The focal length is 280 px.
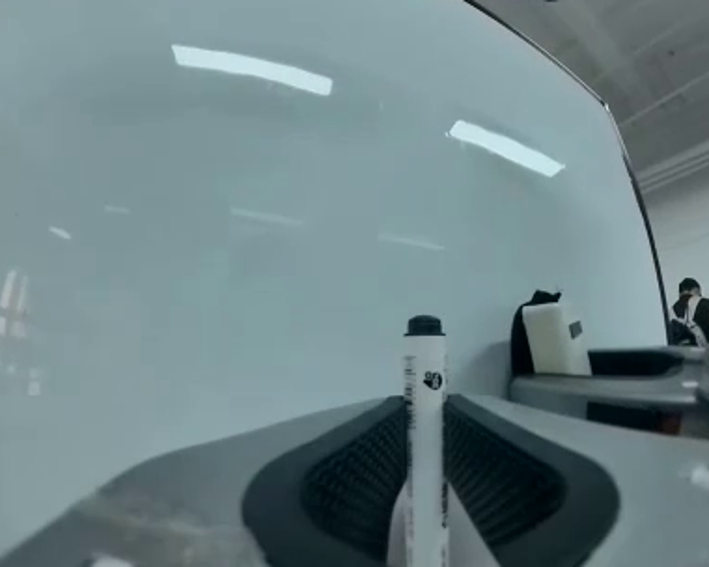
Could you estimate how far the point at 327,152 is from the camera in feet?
0.564

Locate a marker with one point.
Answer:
[426,469]

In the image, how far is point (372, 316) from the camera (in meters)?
0.167

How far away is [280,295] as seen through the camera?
153mm

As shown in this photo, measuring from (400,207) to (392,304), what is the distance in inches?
2.58

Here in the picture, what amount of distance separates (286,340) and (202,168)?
106 millimetres

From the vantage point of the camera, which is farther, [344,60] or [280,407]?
[344,60]

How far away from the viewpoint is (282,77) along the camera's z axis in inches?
6.67

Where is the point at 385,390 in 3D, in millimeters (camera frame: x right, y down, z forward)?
(17, 64, 163)

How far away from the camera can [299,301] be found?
15.6 centimetres

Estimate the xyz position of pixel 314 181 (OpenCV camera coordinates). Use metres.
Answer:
(-0.026, -0.061, 0.167)

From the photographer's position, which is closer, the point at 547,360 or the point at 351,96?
the point at 547,360

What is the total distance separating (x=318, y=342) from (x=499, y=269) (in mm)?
146

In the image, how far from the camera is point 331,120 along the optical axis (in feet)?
0.577

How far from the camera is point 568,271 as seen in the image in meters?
0.228

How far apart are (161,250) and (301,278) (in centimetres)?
7.5

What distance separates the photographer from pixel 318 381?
0.153 metres
